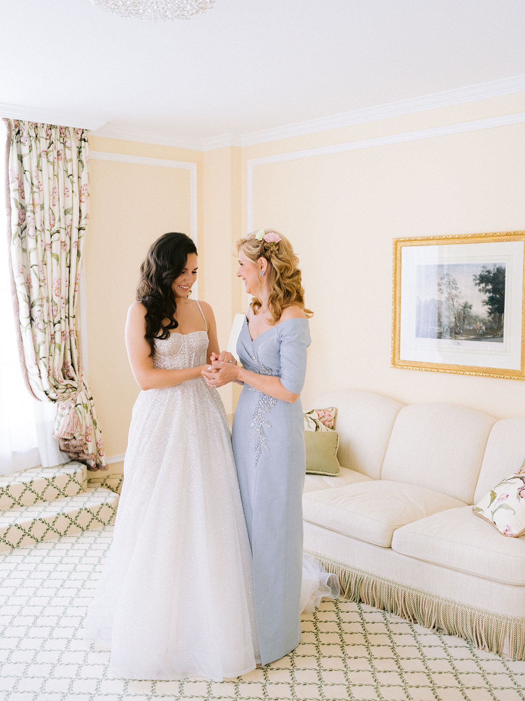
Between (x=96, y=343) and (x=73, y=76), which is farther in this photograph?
(x=96, y=343)

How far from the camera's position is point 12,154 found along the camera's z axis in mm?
4270

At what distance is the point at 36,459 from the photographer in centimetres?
462

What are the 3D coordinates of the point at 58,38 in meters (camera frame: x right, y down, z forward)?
(-0.95, -1.46, 3.01)

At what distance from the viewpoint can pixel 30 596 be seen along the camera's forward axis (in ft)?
11.2

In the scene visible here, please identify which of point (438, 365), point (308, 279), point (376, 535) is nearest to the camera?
point (376, 535)

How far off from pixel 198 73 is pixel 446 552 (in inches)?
110

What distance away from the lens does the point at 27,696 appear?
255 centimetres

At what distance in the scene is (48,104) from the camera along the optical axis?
4188 mm

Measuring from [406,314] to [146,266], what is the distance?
2086mm

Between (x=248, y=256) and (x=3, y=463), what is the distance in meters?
2.75

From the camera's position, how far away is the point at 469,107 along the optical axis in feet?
12.6

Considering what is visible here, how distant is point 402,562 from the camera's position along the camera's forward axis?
3176mm

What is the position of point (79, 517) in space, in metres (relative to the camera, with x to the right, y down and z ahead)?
(-1.23, 1.12, 4.31)

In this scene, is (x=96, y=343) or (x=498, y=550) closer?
(x=498, y=550)

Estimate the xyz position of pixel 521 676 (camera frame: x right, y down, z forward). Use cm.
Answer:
(108, 136, 270)

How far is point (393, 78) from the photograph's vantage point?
11.9ft

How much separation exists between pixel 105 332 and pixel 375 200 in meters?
2.21

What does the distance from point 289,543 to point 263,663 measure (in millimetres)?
522

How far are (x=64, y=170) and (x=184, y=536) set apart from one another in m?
2.95

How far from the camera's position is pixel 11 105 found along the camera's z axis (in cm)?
420

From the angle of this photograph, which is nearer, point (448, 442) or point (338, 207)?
point (448, 442)

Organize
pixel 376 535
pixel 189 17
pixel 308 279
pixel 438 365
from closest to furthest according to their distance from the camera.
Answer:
pixel 189 17 < pixel 376 535 < pixel 438 365 < pixel 308 279
